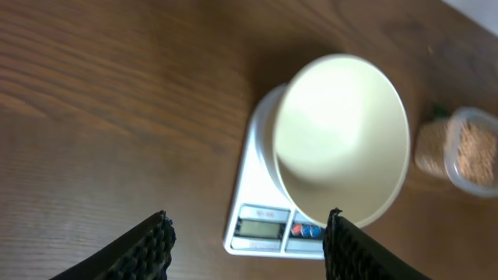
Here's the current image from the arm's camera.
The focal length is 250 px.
how far is the scale at pixel (270, 232) in front of gripper along the direction its pointing
=> 15.6 centimeters
In image space from the wrist cam, does the gripper go up or down toward the scale at pixel (270, 232)?
=> down
Measure the sideways offset of the scale at pixel (270, 232) from the jaws.
=> right by 2.4 centimeters
Could you estimate how far the display at pixel (253, 229) is from the camera?
=> 29.8 centimeters
how much do we shift the wrist sideways to center the fingers on the display at pixel (253, 229)
=> right by 0.3 centimeters
